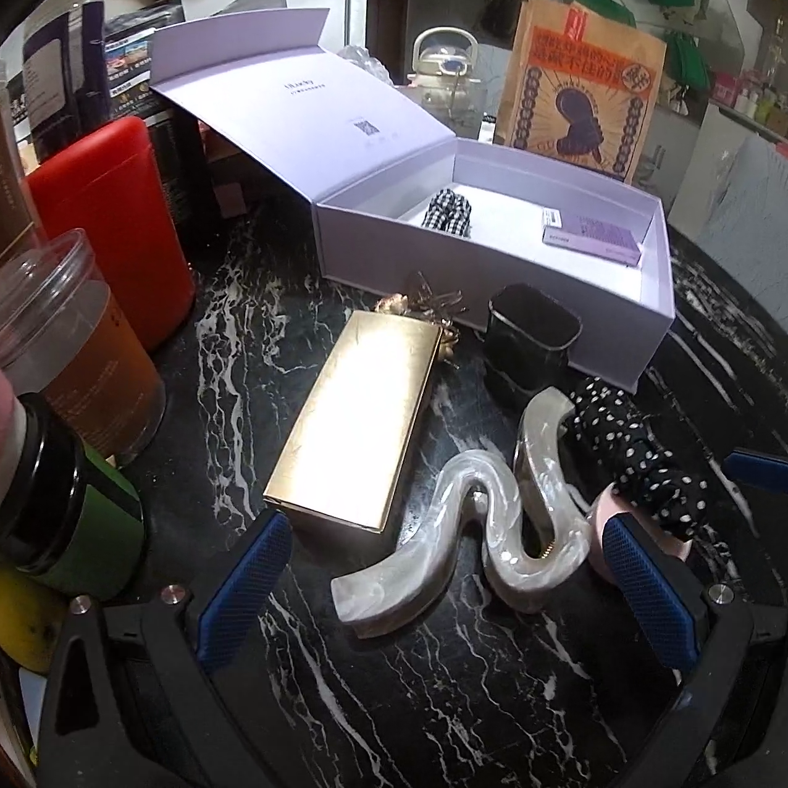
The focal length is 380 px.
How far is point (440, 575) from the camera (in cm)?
12.0
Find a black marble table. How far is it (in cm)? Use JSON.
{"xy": [445, 696], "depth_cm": 11.3}
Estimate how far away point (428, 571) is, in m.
0.112
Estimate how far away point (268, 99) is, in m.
0.210
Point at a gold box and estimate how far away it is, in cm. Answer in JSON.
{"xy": [358, 417], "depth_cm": 14.1}
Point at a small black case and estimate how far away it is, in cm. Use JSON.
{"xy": [529, 344], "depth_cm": 17.1}
